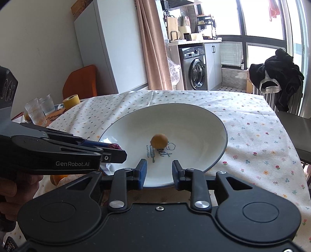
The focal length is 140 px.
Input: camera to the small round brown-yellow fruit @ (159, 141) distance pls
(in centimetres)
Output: 24 centimetres.
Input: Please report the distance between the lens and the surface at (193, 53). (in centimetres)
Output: 164 centimetres.
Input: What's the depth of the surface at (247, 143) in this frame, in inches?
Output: 9 inches.
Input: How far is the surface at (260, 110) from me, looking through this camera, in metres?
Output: 0.30 metres.
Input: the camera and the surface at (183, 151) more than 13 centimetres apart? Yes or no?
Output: Yes.
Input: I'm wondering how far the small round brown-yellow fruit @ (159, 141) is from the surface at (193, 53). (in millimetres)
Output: 1770 millimetres.
